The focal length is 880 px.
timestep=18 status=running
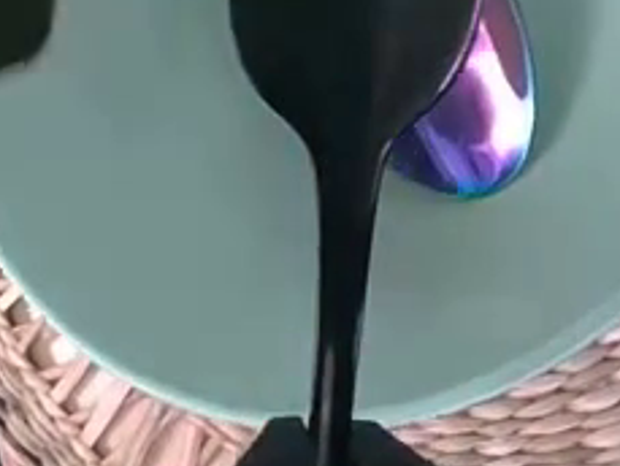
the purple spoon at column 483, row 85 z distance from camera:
18.0 cm
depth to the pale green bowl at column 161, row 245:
17.4 cm
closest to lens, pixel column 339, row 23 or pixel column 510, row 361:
Pixel column 339, row 23
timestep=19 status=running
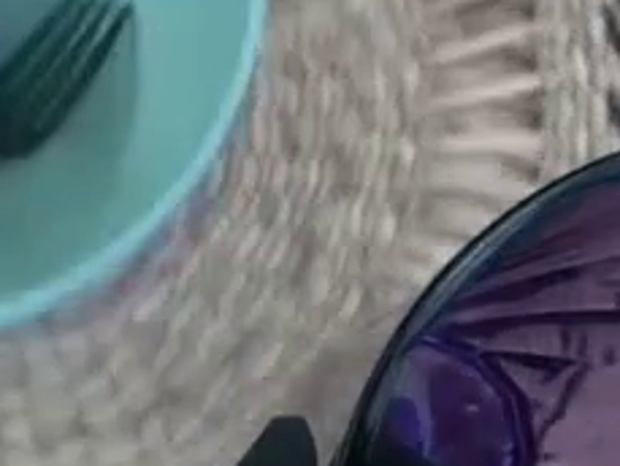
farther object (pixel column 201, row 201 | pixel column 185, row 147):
Pixel column 201, row 201
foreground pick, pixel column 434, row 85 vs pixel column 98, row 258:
Pixel column 98, row 258
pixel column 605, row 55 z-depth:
27.1 cm
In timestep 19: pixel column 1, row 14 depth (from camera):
23.5 cm
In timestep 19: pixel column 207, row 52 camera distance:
19.8 cm
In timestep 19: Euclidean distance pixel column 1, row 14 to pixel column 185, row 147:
8.4 cm
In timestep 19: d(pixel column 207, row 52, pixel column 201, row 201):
6.4 cm
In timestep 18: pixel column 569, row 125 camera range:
17.6 cm
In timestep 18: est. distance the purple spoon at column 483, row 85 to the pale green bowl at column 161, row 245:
7.2 cm
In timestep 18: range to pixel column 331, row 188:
9.5 cm
